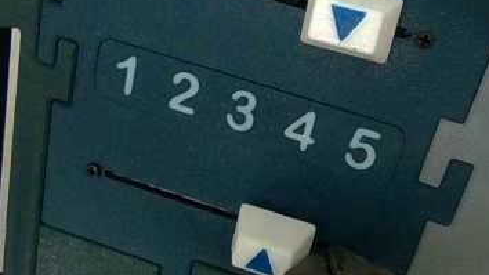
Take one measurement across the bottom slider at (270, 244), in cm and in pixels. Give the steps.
True size ≈ 1.5 cm
Opposite edges: (261, 273), (280, 214)
Apparent size = √((280 - 261)² + (273 - 214)²) = 62 px
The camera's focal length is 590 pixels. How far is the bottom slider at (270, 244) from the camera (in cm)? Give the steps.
Depth = focal length × true size / apparent size = 590 × 1.5 / 62 = 14.3 cm
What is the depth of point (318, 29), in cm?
11.6
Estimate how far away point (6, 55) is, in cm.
17.8
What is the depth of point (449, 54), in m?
0.127
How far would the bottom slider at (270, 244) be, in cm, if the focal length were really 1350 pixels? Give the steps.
Depth = focal length × true size / apparent size = 1350 × 1.5 / 62 = 32.7 cm
